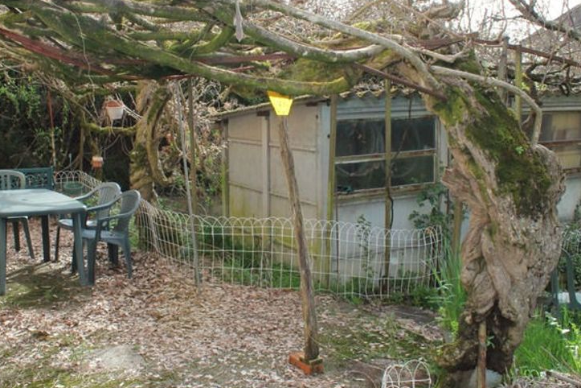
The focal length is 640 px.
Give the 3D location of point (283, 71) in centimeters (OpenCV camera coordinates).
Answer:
(-5, -83, 427)

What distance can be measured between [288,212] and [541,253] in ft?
14.1

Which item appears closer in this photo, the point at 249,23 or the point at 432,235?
the point at 249,23

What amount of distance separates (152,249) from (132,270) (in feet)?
3.34

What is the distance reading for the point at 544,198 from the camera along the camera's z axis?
3.92 metres

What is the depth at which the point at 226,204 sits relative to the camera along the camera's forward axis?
9350mm

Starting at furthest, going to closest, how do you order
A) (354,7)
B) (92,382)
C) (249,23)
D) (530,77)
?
1. (530,77)
2. (354,7)
3. (92,382)
4. (249,23)

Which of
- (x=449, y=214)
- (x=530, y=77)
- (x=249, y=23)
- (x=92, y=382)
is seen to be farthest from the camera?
(x=449, y=214)

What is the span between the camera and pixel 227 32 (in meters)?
3.45

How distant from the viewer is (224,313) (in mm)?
5848

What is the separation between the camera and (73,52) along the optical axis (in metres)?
4.19

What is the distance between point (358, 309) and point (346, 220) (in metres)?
1.25

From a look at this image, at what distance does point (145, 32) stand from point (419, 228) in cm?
468

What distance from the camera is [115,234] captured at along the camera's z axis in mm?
6902

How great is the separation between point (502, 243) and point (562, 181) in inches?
25.2

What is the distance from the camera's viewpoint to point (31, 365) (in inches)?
181

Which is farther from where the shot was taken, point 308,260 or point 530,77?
point 530,77

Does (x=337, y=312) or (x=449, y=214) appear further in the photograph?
(x=449, y=214)

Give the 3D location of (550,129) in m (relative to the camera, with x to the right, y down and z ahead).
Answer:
(3.61, -0.91, 9.02)

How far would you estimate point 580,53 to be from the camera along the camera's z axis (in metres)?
5.90

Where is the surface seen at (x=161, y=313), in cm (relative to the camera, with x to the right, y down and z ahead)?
(-116, 108, 578)

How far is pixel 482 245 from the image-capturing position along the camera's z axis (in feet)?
12.8

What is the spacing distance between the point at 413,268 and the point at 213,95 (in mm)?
4189
